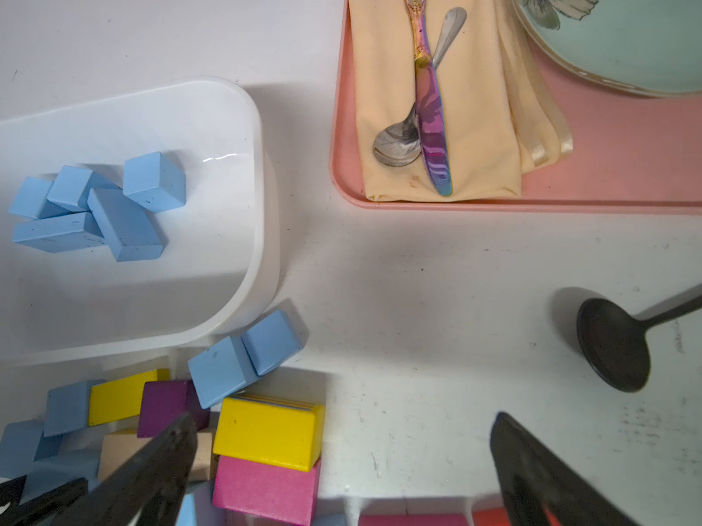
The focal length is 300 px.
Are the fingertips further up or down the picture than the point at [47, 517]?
up
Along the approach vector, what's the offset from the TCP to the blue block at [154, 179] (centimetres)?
15.8
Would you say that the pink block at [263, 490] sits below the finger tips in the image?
yep
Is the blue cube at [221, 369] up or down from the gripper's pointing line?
down
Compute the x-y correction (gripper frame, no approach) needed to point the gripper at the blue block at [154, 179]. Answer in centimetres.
left 14.3, up 4.0
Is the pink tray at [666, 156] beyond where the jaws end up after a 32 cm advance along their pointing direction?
nope
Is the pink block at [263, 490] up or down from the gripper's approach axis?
down
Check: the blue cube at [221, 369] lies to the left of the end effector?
yep
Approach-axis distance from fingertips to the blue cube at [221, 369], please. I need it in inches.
2.7
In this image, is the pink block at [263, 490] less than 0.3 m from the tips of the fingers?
yep
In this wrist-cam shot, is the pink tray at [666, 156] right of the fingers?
yep
